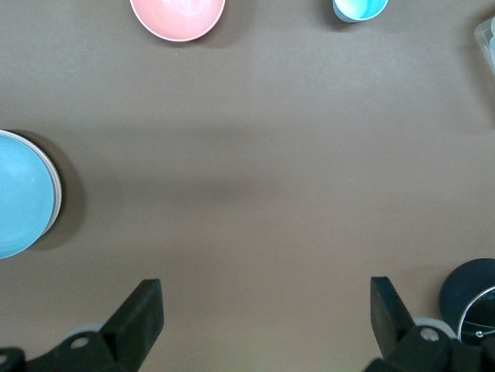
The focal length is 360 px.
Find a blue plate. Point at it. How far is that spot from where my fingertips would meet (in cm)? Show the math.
Where the fingertips would meet: pixel (268, 282), depth ≈ 16.4 cm
Blue plate: pixel (27, 180), depth ≈ 56.9 cm
Ahead = object depth - fingertip depth = 56.9 - 16.4 = 40.5 cm
Right of the fingertips ≈ -41.7 cm
Down from the fingertips ≈ -1.7 cm
Straight-line distance = sqrt(ahead^2 + right^2 + down^2) = sqrt(40.5^2 + (-41.7)^2 + (-1.7)^2) = 58.2 cm
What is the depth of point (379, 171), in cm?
59.6
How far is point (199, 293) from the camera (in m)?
0.63
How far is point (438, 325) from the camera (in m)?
0.62
